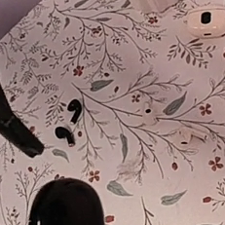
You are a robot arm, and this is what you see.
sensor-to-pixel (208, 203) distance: 11.6 inches
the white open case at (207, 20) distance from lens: 15.2 inches
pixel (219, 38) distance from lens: 15.1 inches
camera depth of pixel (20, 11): 26.6 inches
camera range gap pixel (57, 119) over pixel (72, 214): 13.7 inches
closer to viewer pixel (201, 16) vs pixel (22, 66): pixel (201, 16)
